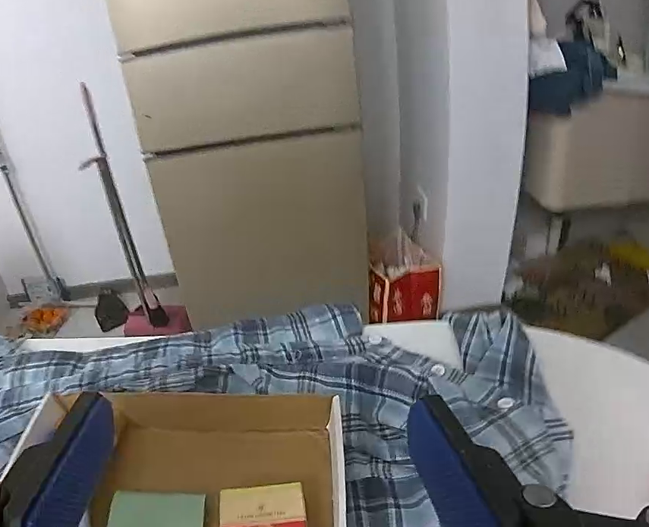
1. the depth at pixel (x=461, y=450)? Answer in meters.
Close to 0.087 meters.
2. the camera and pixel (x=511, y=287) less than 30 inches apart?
no
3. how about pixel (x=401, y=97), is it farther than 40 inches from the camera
yes
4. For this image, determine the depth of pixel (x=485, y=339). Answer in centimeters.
Approximately 41.2 centimeters.
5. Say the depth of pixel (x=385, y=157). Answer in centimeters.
Roughly 166.8 centimeters.
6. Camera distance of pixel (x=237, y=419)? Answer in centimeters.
Pixel (x=237, y=419) sits about 34.1 centimeters away.
